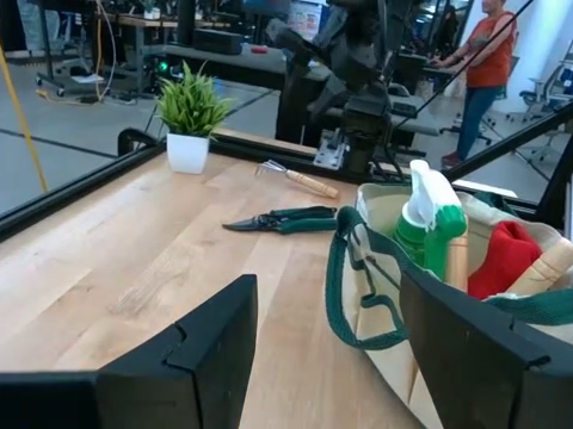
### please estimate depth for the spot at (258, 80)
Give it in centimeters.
106.0 centimeters

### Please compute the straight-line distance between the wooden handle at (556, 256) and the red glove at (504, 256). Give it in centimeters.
5.0 centimeters

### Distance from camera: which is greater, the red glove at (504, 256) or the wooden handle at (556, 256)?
The red glove

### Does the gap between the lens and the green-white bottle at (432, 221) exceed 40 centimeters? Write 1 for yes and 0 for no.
0

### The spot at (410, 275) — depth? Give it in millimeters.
101 millimeters

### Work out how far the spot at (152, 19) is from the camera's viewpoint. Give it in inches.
176.4 inches

